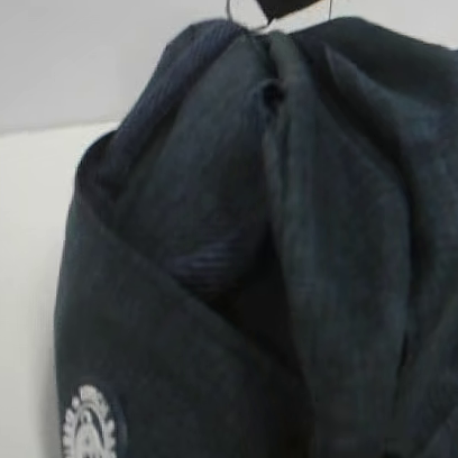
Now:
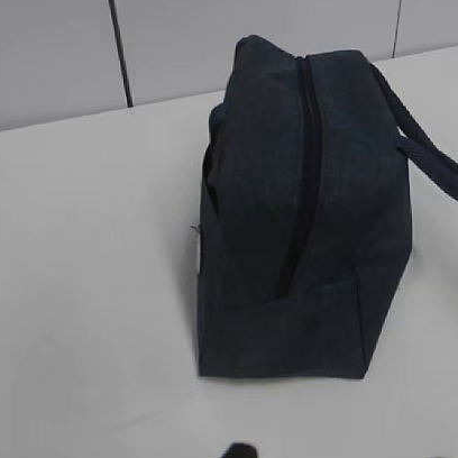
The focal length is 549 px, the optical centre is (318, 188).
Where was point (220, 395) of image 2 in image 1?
out of view
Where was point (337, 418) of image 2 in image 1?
out of view
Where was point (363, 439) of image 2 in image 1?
out of view
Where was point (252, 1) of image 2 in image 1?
out of view
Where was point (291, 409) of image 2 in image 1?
out of view
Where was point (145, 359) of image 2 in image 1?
out of view
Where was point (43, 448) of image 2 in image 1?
out of view
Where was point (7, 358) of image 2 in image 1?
out of view
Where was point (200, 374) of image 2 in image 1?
out of view
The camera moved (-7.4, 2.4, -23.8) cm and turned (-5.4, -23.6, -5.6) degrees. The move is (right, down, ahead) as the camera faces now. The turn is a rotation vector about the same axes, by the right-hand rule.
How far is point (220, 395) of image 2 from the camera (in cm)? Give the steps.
In image 1: out of view, so can't triangulate
Estimated depth ≈ 36.9 cm
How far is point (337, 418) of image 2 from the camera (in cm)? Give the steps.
In image 1: out of view, so can't triangulate
Estimated depth ≈ 36.0 cm
